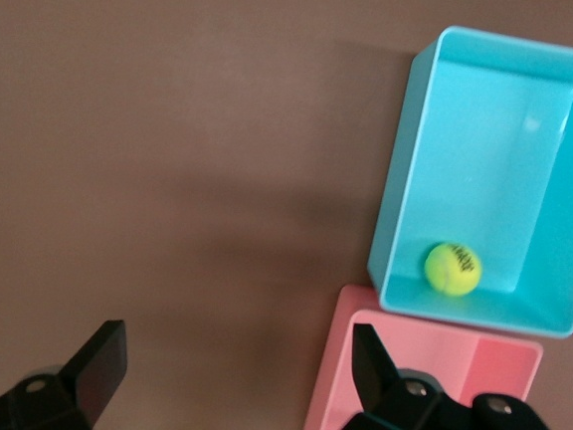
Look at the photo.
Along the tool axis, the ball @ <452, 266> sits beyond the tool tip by 31.8 centimeters.
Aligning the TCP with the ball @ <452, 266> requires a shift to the right.
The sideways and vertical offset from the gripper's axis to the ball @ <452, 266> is 24.9 centimeters to the right and 7.2 centimeters down.
